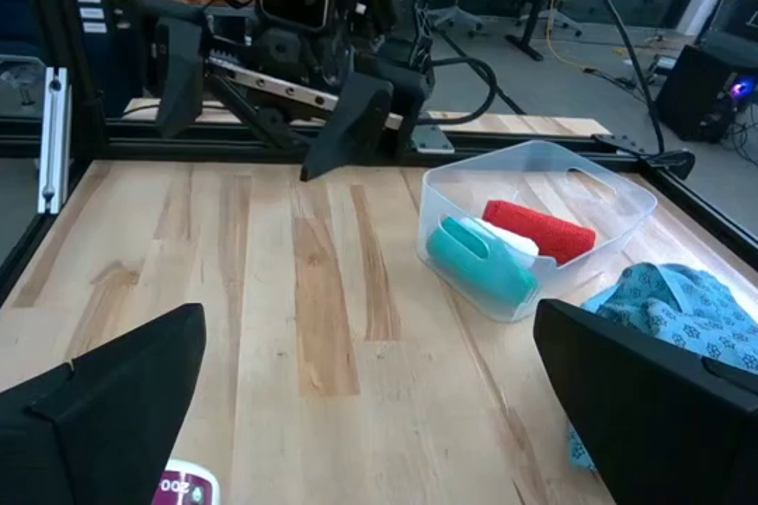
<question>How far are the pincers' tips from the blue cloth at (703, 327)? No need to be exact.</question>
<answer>Distance is 27 centimetres.</answer>
